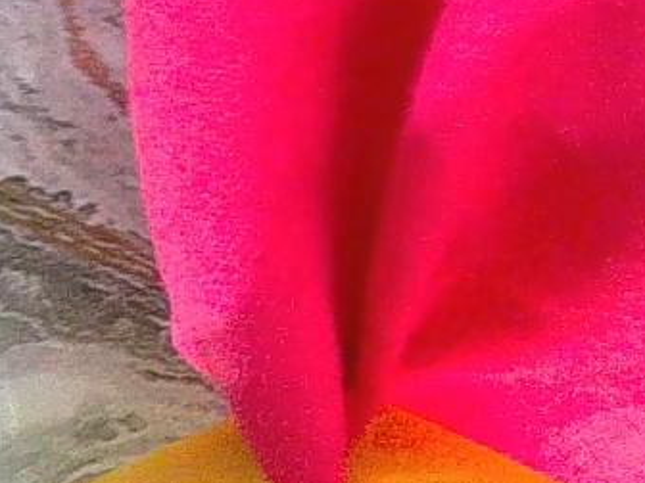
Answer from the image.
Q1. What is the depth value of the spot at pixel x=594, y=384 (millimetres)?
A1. approximately 104 millimetres

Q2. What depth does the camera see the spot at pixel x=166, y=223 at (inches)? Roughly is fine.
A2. approximately 3 inches

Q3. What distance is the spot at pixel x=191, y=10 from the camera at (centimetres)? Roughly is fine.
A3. approximately 7 centimetres

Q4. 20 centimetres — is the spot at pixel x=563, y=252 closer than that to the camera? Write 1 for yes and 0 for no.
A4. 1

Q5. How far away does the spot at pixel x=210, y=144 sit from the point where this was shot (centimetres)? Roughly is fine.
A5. approximately 8 centimetres

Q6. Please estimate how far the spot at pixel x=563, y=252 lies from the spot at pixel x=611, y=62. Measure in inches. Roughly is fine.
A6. approximately 1 inch

